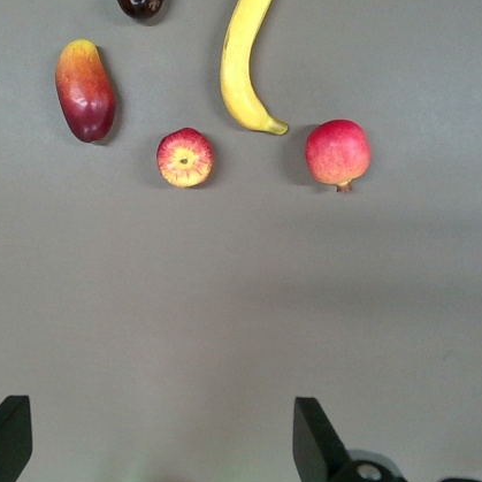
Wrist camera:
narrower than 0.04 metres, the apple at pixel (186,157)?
nope
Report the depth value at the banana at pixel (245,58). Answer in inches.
21.0 inches
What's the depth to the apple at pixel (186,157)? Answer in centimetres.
53.4 centimetres
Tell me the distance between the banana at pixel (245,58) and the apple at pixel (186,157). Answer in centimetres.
13.8 centimetres
